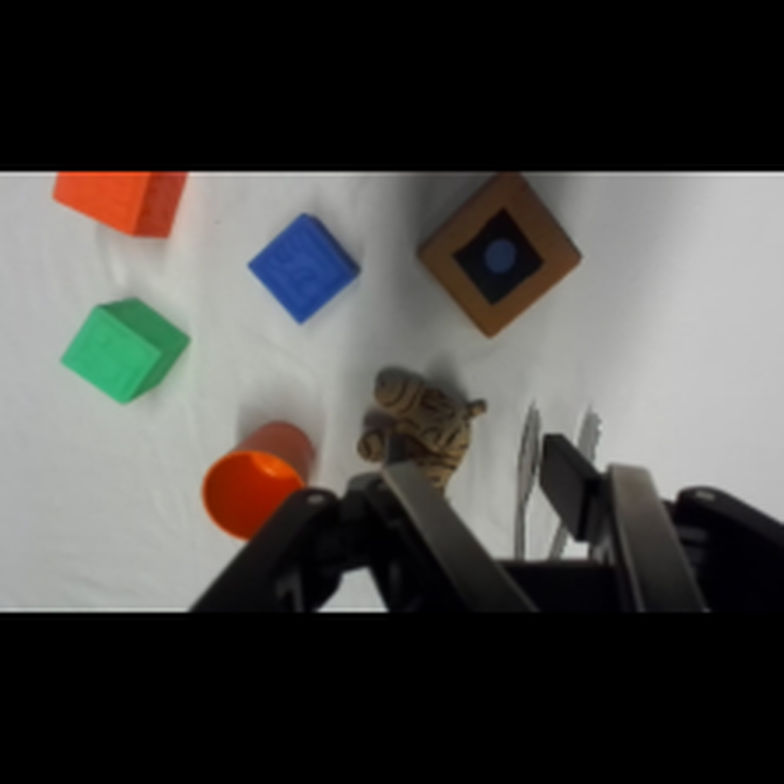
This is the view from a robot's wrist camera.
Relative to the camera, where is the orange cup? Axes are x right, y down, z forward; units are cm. (-12.9, 7.9, 38.2)
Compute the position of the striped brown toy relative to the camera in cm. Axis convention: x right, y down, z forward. (3.2, 2.1, 32.4)
